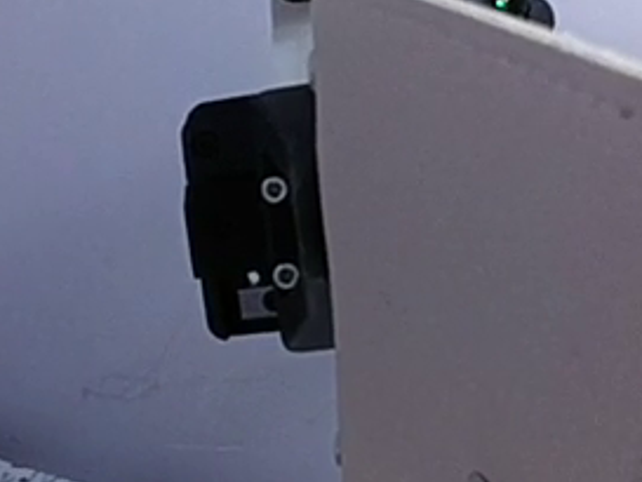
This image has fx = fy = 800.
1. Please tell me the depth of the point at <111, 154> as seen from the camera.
79.9 cm.
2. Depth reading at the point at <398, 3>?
8.4 cm.
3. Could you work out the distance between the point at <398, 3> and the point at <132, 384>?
81.6 cm.
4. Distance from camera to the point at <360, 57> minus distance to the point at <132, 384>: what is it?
-75.2 cm.
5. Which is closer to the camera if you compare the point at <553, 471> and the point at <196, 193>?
The point at <553, 471>.
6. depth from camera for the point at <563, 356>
6.5 cm.
